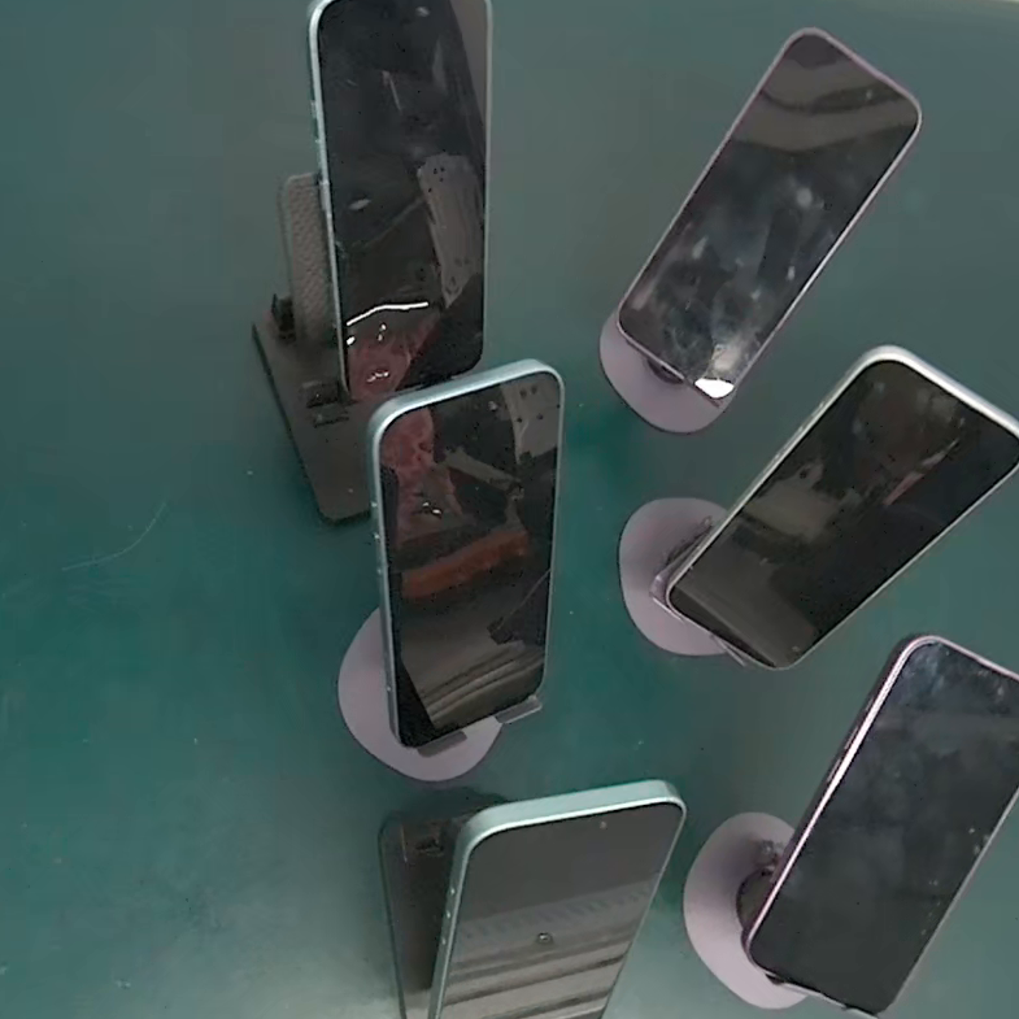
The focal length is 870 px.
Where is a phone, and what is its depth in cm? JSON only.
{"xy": [904, 448], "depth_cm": 33.8}
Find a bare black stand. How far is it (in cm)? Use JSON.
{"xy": [325, 431], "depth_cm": 44.2}
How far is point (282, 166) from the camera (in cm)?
48.4
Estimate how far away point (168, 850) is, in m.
0.386
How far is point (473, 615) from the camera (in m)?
0.331
